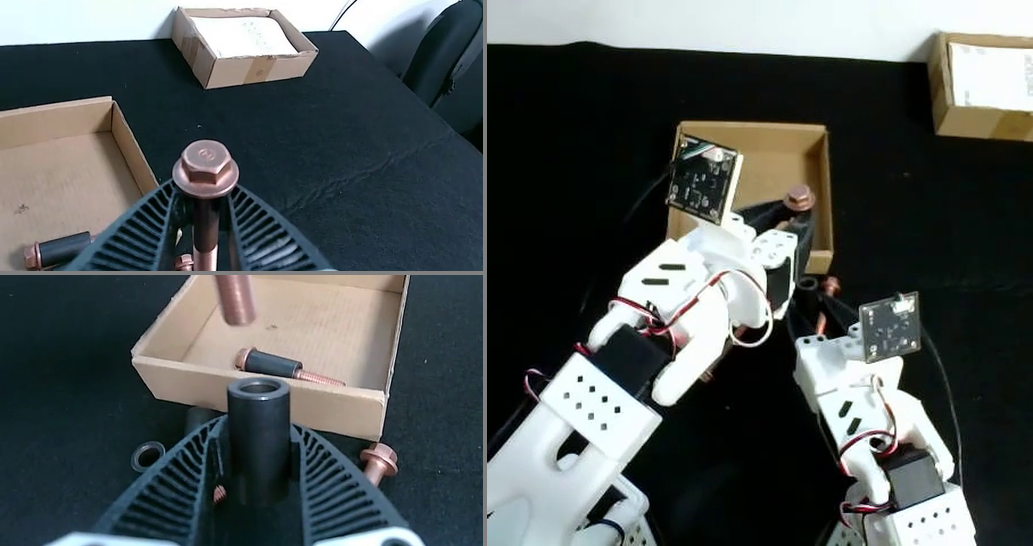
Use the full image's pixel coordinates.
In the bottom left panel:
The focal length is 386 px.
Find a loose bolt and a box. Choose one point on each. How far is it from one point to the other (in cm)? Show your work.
Loose bolt: at (379, 462), depth ~ 20.8 cm
Box: at (332, 408), depth ~ 21.5 cm
Offset in the image plane ~ 3.7 cm
Depth offset = 21.5 - 20.8 = 0.7 cm
Total distance = sqrt(offset in the image plane**2 + depth offset**2) = sqrt(3.7**2 + 0.7**2) = 3.8 cm
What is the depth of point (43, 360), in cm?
31.5
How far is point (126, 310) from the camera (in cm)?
34.4
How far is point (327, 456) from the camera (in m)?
0.11
